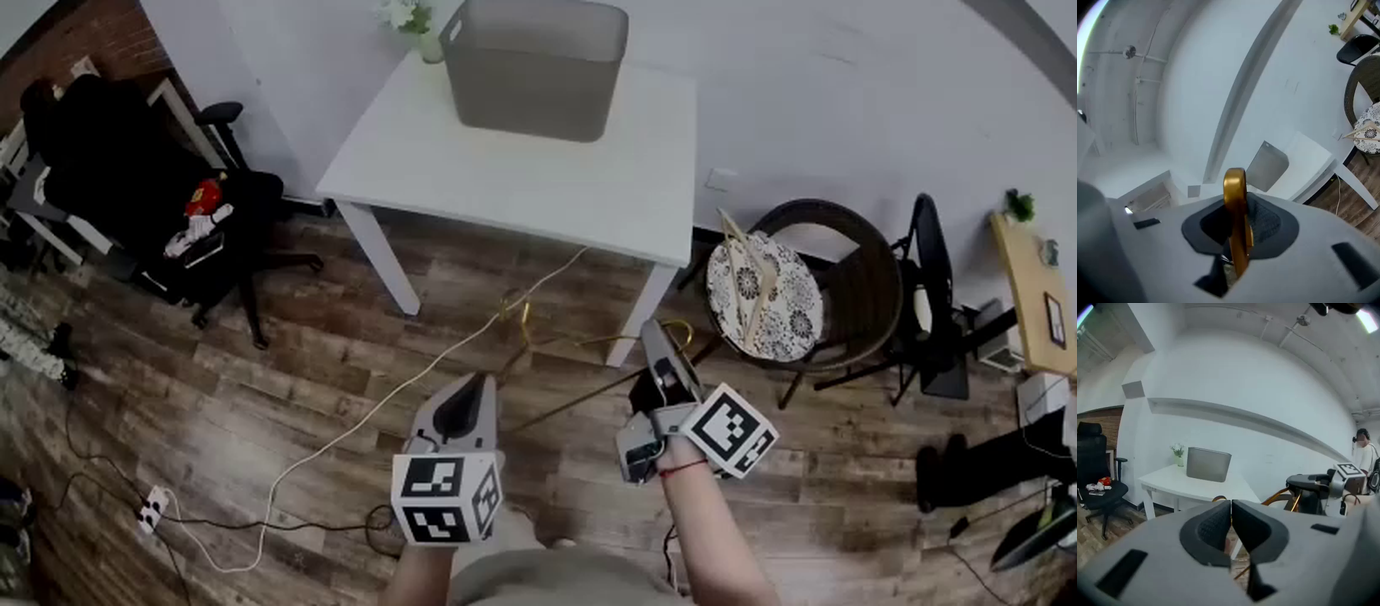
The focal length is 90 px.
**How far is pixel (1219, 136) from where the picture was taken in cm?**
100.6 centimeters

**How far is pixel (1181, 171) from where the picture was taken in cm?**
141.5 centimeters

**How far is pixel (1168, 127) from where the picture was taken in cm?**
118.1 centimeters

**How far is pixel (1227, 72) from where the picture was taken in cm?**
65.1 centimeters

**How far is pixel (1236, 70) from where the picture was taken in cm?**
61.9 centimeters

